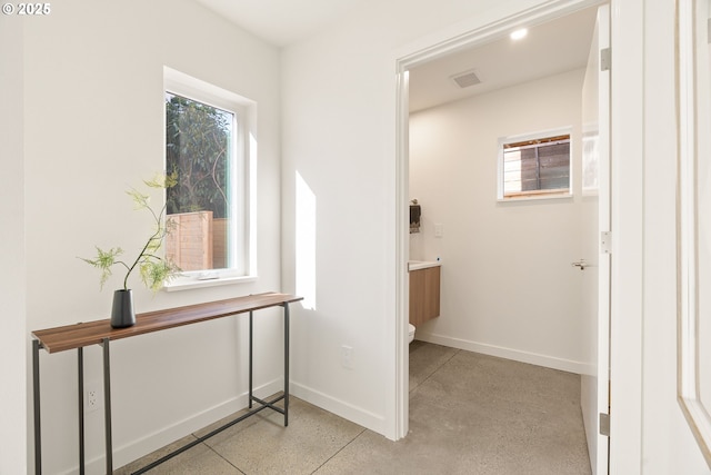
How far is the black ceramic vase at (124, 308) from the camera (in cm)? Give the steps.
Edge pixels: (119, 289), (123, 328)
Actual size ≈ 17.5 cm
Size in the image = √((123 - 119)² + (328 - 289)²) = 39 px
Focal length ≈ 340 px
Distance = focal length × actual size / size in the image = 340 × 17.5 / 39 = 152.6 cm
